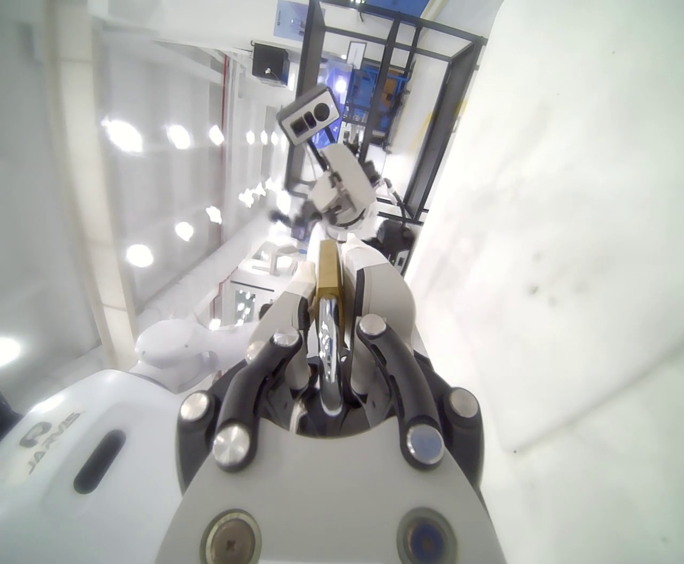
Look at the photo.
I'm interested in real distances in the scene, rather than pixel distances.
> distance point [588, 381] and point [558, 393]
2.8 centimetres
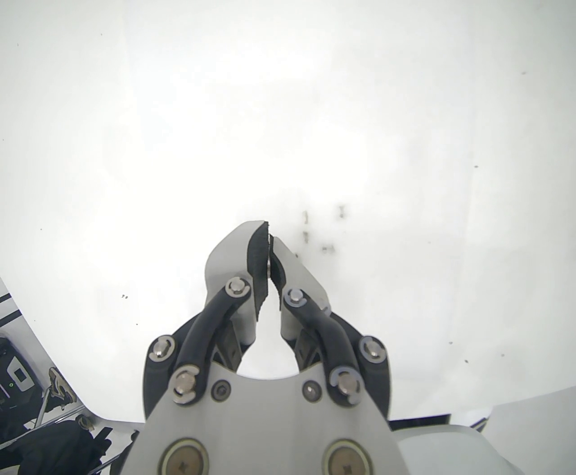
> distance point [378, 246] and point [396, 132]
7.1 centimetres
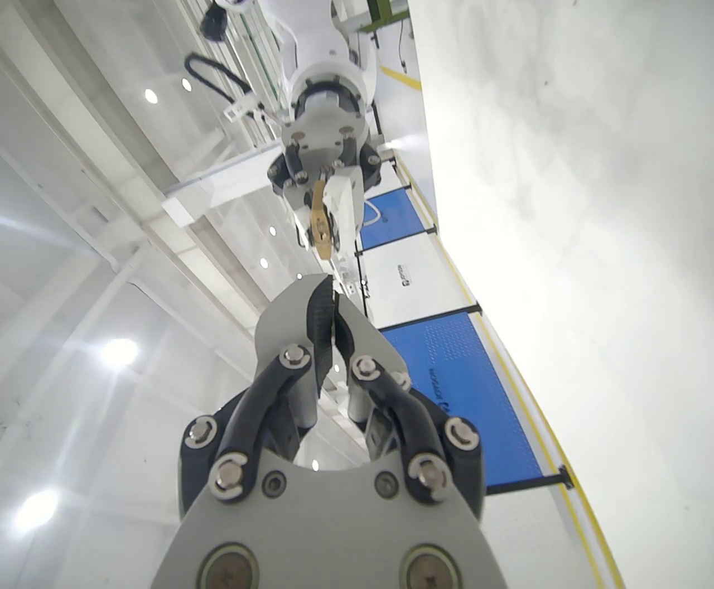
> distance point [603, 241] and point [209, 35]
274.8 centimetres
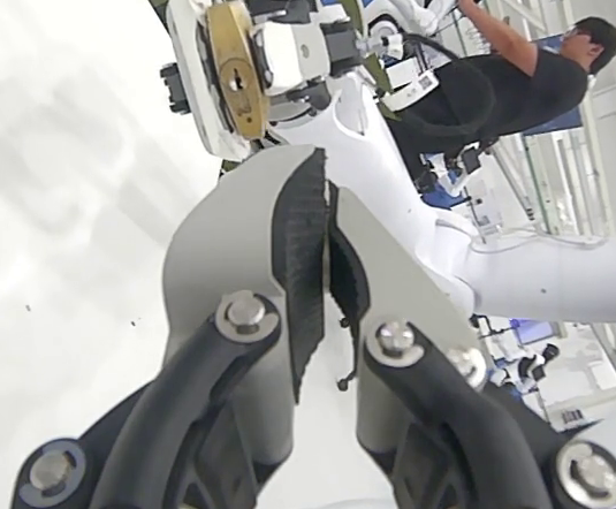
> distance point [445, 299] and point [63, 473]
6.4 centimetres
